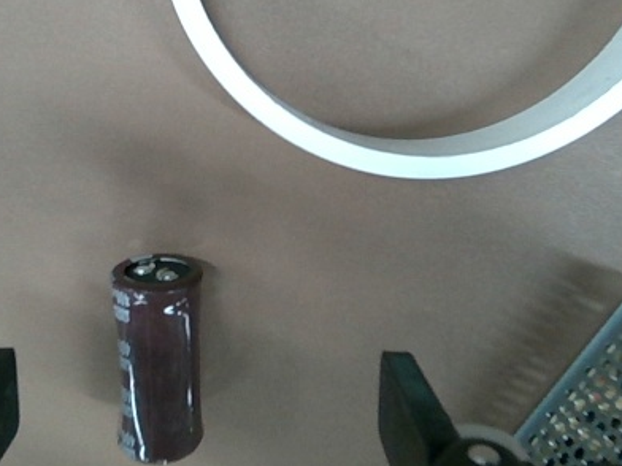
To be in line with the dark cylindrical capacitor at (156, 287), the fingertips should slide 15 mm to the left.
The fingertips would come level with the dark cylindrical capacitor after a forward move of 27 mm.
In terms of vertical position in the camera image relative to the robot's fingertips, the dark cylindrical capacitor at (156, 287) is further up.
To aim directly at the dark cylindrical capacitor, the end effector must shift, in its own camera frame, up.
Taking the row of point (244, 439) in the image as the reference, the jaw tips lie above it.
